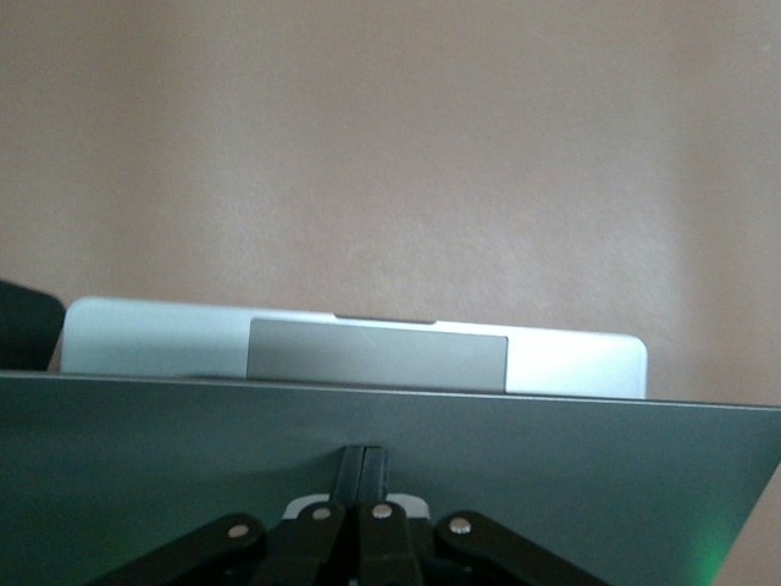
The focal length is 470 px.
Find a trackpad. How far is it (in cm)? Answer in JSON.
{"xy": [288, 350], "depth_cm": 24.0}
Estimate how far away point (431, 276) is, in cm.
25.8
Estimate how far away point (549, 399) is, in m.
0.16
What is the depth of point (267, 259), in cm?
24.4
